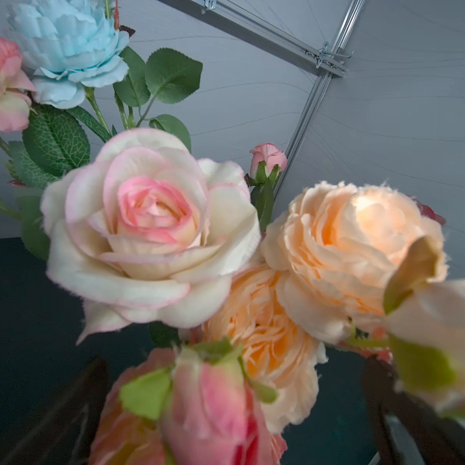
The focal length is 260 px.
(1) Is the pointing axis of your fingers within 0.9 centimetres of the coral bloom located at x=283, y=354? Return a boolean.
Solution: False
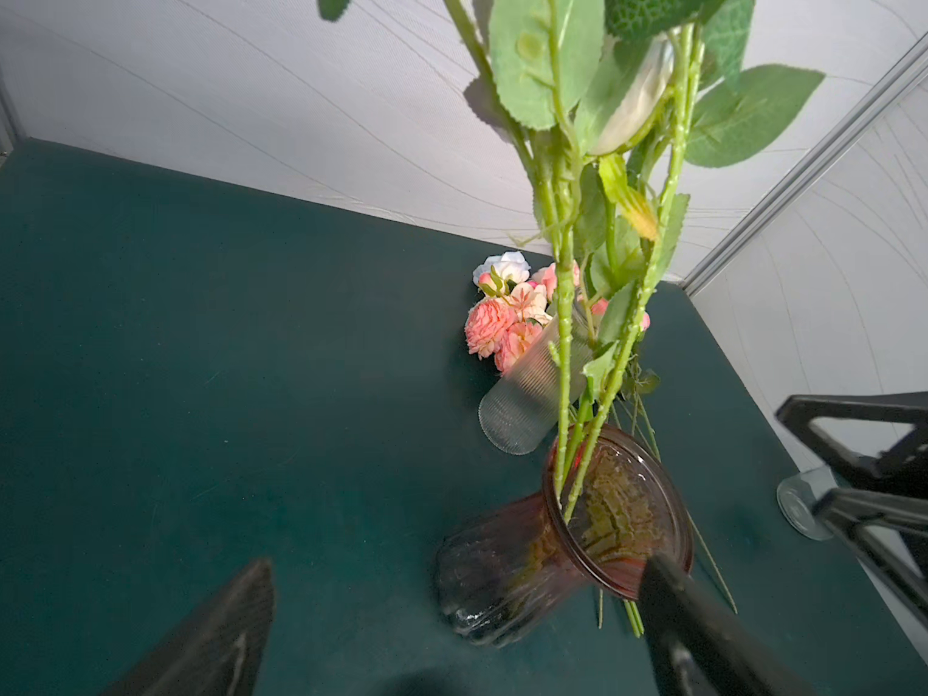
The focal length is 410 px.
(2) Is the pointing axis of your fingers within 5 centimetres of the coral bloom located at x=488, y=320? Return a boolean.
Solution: False
